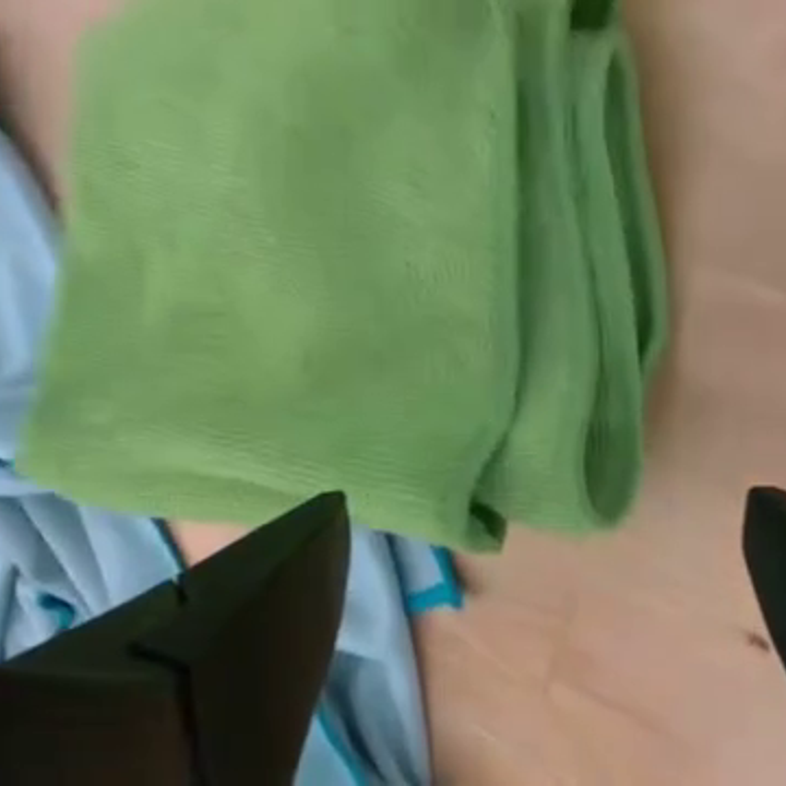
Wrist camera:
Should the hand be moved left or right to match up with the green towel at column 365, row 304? left
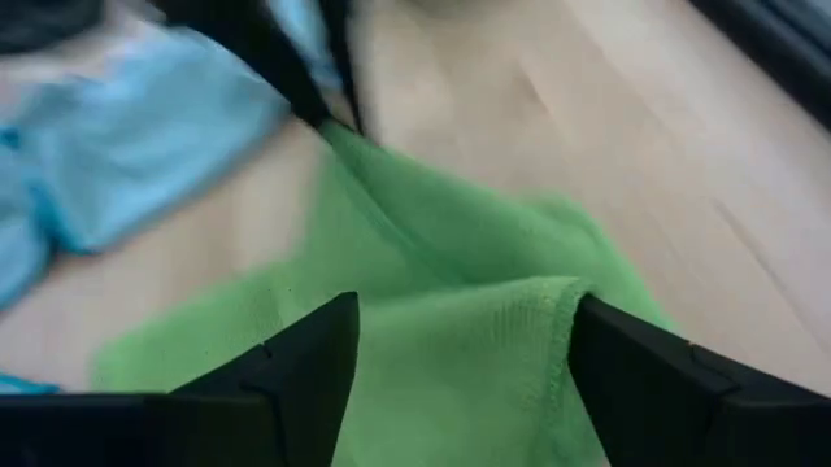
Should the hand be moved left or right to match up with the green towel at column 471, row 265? right
